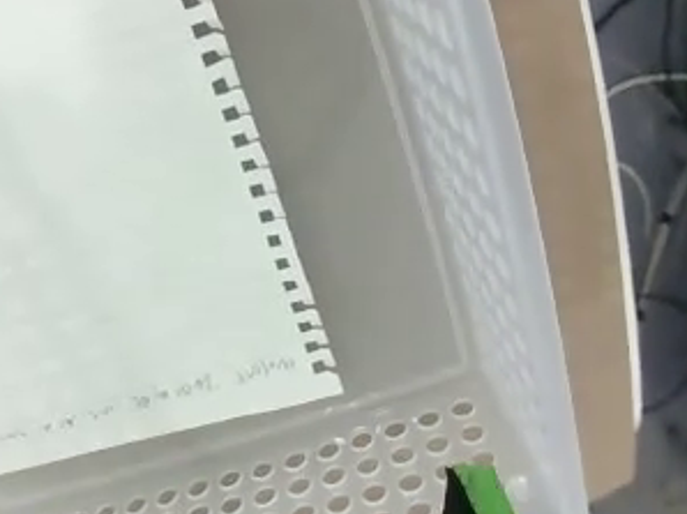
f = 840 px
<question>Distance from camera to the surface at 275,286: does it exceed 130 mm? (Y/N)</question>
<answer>Y</answer>
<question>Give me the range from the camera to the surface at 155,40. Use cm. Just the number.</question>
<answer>21</answer>
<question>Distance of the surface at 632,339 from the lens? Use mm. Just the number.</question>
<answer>302</answer>
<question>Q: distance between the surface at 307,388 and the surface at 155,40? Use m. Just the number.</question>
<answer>0.13</answer>
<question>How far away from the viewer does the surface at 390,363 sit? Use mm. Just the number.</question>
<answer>283</answer>
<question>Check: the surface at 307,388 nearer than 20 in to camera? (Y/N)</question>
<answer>Y</answer>
